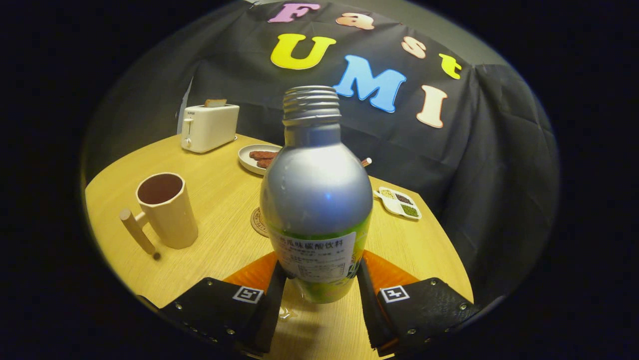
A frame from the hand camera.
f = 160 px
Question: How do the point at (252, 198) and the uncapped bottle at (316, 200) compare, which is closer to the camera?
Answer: the uncapped bottle at (316, 200)

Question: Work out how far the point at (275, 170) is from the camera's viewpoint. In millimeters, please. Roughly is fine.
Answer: about 75 mm

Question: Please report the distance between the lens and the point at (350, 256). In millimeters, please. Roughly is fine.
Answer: about 90 mm

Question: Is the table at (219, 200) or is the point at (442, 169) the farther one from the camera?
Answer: the point at (442, 169)

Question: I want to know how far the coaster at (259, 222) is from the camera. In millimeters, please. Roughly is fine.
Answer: about 275 mm

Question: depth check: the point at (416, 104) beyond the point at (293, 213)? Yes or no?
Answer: yes

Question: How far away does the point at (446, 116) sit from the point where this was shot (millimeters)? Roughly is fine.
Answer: about 583 mm

